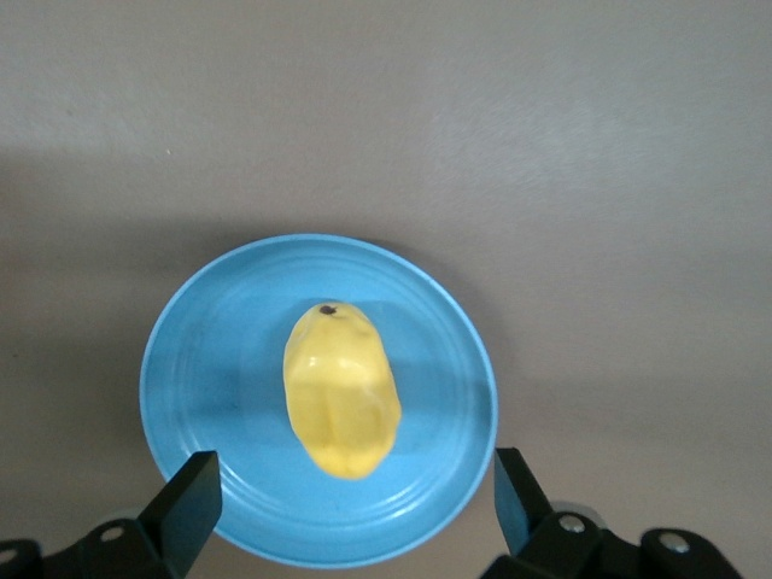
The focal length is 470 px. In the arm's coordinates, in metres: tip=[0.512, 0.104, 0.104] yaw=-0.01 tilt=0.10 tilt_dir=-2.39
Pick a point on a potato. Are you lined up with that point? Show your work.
Potato: at (343, 387)
Going straight down, the gripper lands at: (371, 402)
Error right in the picture ≈ -0.012 m
Error up in the picture ≈ 0.008 m
Picture right, in the arm's axes = (cos(yaw), sin(yaw)) = (cos(-0.01), sin(-0.01)) = (1.000, -0.010)
Picture up, in the arm's axes = (-sin(yaw), cos(yaw)) = (0.010, 1.000)
Move = error right · picture right + error up · picture up = -0.012 · (1.000, -0.010) + 0.008 · (0.010, 1.000) = (-0.012, 0.008) m
Target = tip + move = (0.512, 0.104) + (-0.012, 0.008) = (0.500, 0.112) m
Length of the move = √((-0.012)² + 0.008²) = 0.014 m
Lined up (within 0.02 m)? 0.014 < 0.02, so yes
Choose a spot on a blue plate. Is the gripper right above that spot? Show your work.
Blue plate: at (205, 363)
Going straight down, the gripper lands at: (371, 402)
Error right in the picture ≈ -0.101 m
Error up in the picture ≈ -0.001 m
Picture right, in the arm's axes = (cos(yaw), sin(yaw)) = (cos(-0.01), sin(-0.01)) = (1.000, -0.010)
Picture up, in the arm's axes = (-sin(yaw), cos(yaw)) = (0.010, 1.000)
Move = error right · picture right + error up · picture up = -0.101 · (1.000, -0.010) + (-0.001) · (0.010, 1.000) = (-0.101, 0.000) m
Target = tip + move = (0.512, 0.104) + (-0.101, 0.000) = (0.411, 0.104) m
Length of the move = √((-0.101)² + 0.000²) = 0.101 m
Lined up (within 0.02 m)? 0.101 ≥ 0.02, so no
